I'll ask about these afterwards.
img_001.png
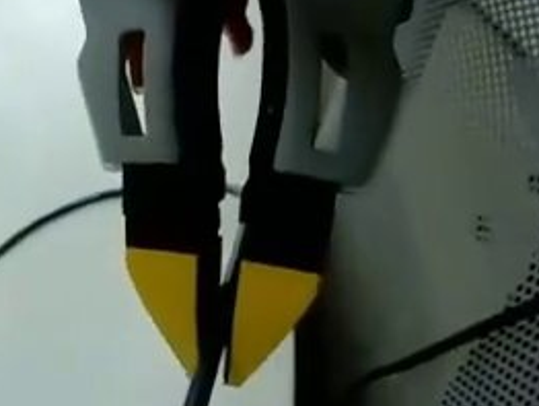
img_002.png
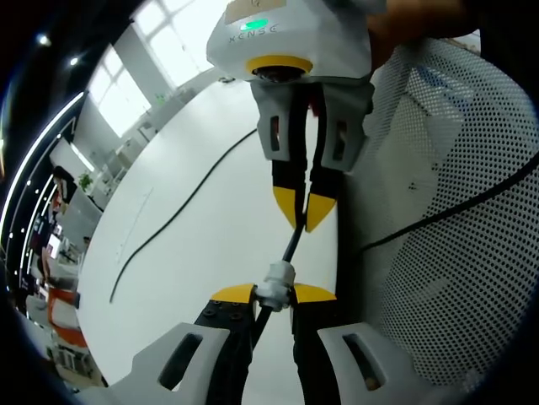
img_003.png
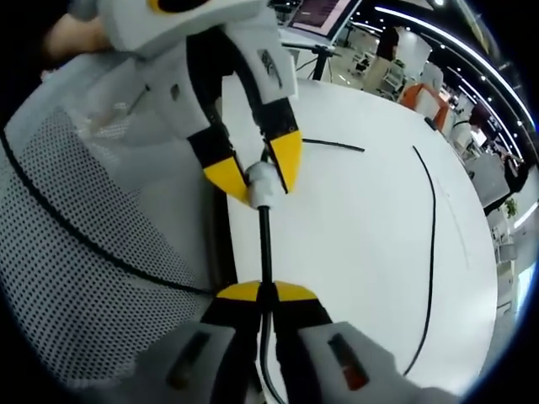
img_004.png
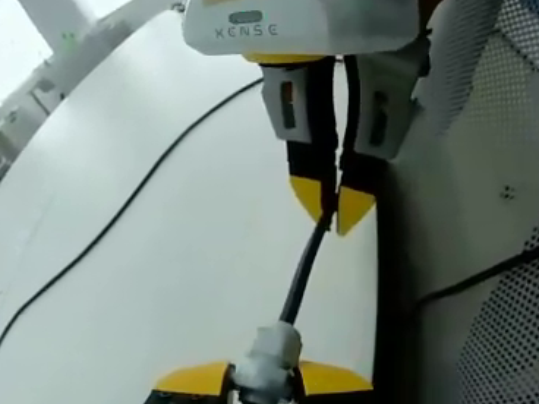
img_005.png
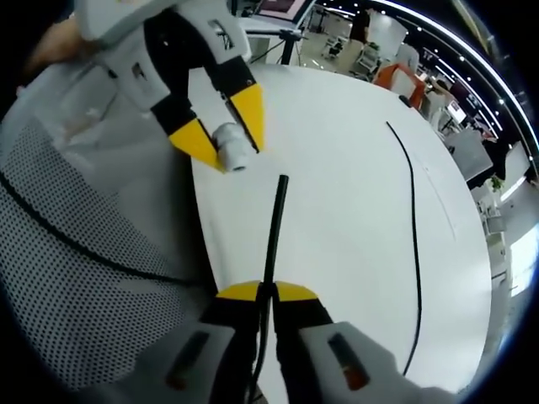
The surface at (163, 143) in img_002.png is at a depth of 80 cm.
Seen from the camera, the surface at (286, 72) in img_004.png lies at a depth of 15 cm.
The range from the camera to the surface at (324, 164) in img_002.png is 12 cm.
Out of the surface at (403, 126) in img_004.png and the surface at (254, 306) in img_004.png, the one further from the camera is the surface at (254, 306) in img_004.png.
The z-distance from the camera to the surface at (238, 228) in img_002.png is 29 cm.
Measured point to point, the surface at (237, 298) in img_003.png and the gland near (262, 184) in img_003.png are 7 cm apart.
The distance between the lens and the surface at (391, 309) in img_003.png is 18 cm.
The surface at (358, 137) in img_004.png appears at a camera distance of 15 cm.
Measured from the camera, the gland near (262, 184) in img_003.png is 11 cm away.
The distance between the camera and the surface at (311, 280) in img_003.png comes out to 19 cm.
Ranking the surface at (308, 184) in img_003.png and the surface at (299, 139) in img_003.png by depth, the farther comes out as the surface at (308, 184) in img_003.png.
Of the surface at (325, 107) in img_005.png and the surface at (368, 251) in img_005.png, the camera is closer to the surface at (368, 251) in img_005.png.
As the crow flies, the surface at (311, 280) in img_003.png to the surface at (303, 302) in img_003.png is 12 cm.
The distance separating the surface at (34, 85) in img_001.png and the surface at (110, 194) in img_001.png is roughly 29 cm.
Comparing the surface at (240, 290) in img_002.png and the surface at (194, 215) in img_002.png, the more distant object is the surface at (194, 215) in img_002.png.
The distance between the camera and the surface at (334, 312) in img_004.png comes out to 21 cm.
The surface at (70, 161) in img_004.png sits 57 cm from the camera.
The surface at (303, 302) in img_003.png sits 8 cm from the camera.
